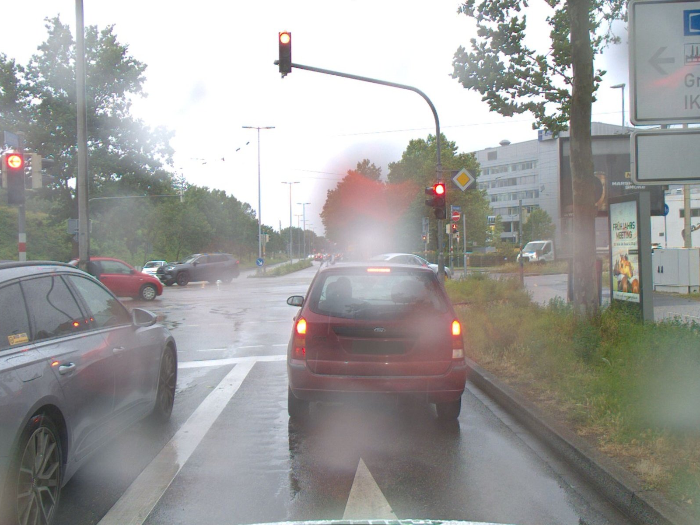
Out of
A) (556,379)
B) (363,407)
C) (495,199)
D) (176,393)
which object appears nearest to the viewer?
(363,407)

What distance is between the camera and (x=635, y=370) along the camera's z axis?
23.4ft

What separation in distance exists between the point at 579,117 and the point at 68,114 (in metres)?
59.0

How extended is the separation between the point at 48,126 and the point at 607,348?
64069 millimetres

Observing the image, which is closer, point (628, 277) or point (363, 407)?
point (363, 407)

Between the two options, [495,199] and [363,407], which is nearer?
[363,407]

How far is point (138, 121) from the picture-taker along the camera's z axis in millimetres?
63098

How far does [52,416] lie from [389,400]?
3.28 m

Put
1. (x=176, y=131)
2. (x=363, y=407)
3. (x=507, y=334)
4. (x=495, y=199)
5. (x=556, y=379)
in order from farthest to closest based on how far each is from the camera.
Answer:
(x=176, y=131) > (x=507, y=334) > (x=556, y=379) > (x=495, y=199) > (x=363, y=407)

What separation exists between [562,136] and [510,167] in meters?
0.58

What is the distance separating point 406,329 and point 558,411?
1.72 m

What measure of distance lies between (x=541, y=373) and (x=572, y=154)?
2.51m

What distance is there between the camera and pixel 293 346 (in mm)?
6058

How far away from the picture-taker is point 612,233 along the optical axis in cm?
703

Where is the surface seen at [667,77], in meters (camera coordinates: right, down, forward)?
(3.04, -1.69, 6.75)

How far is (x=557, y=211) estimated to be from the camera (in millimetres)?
7155

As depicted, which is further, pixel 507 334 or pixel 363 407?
pixel 507 334

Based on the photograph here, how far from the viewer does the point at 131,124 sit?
63.1m

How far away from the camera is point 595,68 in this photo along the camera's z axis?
693cm

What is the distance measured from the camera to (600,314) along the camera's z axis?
10.4 m

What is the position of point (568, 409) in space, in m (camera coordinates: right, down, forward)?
(2.02, 1.29, 6.52)

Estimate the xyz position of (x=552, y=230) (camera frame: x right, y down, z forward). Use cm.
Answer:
(203, -30, 707)

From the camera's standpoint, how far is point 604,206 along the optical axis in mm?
7015
